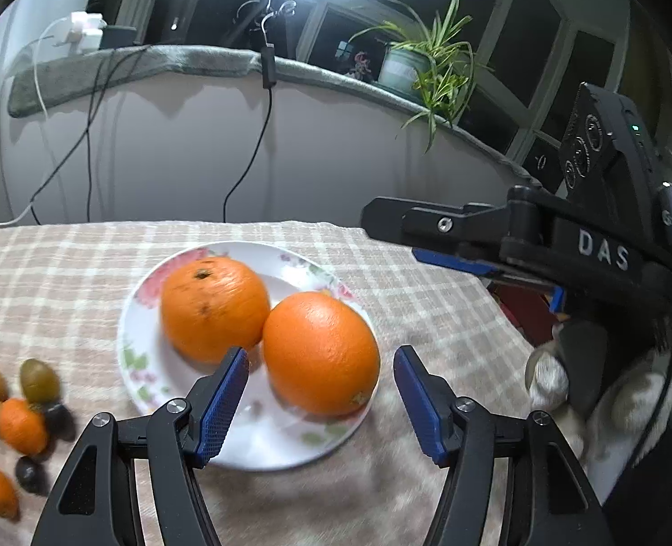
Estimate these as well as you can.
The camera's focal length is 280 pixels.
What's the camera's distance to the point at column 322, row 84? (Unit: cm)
34.7 centimeters.
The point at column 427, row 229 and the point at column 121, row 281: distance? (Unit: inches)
9.3 inches.
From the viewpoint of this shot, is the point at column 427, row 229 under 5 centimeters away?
Nope.
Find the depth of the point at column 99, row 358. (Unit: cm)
13.5 centimeters.
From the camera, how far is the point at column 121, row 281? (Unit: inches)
7.4 inches.
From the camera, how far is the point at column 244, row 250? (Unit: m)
0.227 meters.
